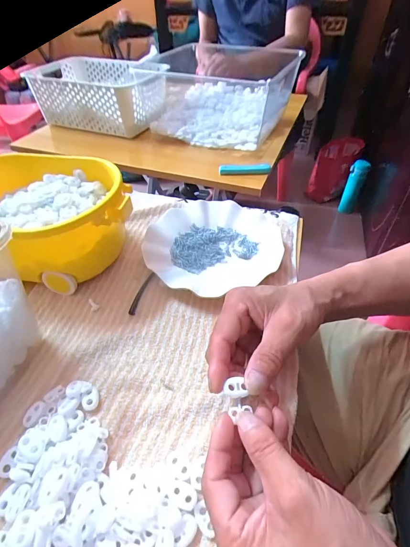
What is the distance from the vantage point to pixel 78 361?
1.023ft

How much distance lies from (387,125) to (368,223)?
404 mm

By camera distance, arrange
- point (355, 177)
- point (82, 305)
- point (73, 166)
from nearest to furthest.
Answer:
1. point (82, 305)
2. point (73, 166)
3. point (355, 177)

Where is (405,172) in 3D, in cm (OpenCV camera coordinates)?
(82.2, -41.3, 125.3)

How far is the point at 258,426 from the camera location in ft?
0.70

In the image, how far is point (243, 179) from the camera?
1.930 feet

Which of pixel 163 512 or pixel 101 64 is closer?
pixel 163 512

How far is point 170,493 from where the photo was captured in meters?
0.23

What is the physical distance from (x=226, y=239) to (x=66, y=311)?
9.03 inches

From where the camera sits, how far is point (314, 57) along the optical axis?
1.36 metres

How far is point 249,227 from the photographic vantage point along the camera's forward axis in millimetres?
446

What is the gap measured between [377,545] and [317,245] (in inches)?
48.22

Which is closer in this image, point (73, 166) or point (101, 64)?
point (73, 166)

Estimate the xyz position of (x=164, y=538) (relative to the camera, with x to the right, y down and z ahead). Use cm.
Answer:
(-2.8, 18.3, 21.1)

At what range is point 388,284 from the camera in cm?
30.3

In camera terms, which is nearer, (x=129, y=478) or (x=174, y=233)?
(x=129, y=478)

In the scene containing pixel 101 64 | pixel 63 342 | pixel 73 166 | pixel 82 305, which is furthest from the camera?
pixel 101 64

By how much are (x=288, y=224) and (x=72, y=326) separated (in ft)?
1.09

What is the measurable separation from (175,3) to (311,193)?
0.95m

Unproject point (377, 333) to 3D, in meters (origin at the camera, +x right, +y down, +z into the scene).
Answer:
(0.217, 0.076, 0.386)

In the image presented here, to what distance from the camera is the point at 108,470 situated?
0.25 metres

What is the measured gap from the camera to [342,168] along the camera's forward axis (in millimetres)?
1338

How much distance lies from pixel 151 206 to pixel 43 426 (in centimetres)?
34.1
